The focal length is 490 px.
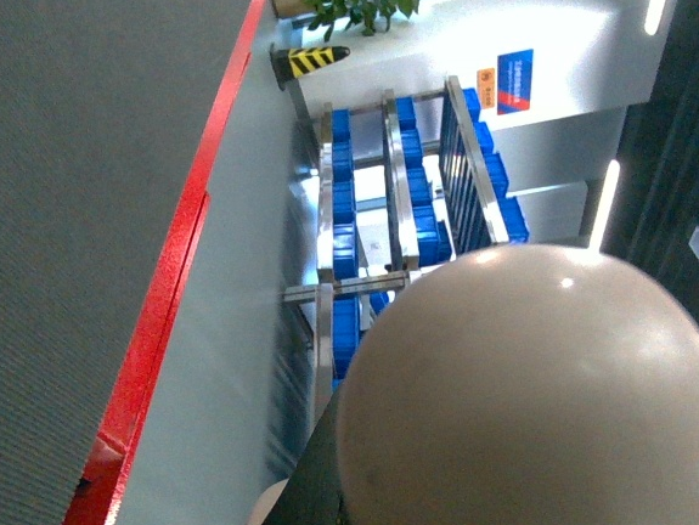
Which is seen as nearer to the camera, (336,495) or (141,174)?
(336,495)

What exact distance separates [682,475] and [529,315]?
27mm

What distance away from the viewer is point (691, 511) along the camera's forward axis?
0.06m

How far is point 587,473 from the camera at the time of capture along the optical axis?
6.1cm

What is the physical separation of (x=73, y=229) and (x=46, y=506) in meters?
0.12

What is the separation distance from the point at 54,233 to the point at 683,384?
0.24 m

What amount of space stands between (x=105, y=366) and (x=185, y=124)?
0.723 ft

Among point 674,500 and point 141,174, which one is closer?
point 674,500

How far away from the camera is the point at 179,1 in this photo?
42.5cm

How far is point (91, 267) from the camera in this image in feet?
0.81

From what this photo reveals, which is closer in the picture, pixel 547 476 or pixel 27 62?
pixel 547 476

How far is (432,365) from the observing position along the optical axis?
0.07 meters

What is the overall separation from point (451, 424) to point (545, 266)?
0.097 feet

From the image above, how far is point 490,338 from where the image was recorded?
0.07m

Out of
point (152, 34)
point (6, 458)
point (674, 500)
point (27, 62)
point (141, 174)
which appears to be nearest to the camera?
point (674, 500)

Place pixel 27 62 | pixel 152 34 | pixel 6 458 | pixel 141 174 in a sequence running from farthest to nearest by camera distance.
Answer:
pixel 152 34 → pixel 141 174 → pixel 27 62 → pixel 6 458

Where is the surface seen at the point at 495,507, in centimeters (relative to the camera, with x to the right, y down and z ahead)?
(1.9, 3.2, 6.3)

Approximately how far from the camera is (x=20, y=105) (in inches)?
8.79

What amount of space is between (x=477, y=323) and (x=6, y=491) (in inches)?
7.77

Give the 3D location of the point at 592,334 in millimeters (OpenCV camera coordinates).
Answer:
(35, 10, 69)

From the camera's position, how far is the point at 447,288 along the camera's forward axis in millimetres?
79

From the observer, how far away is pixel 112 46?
30.7cm

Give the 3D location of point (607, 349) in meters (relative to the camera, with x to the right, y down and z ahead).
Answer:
(0.036, 0.012, 0.067)
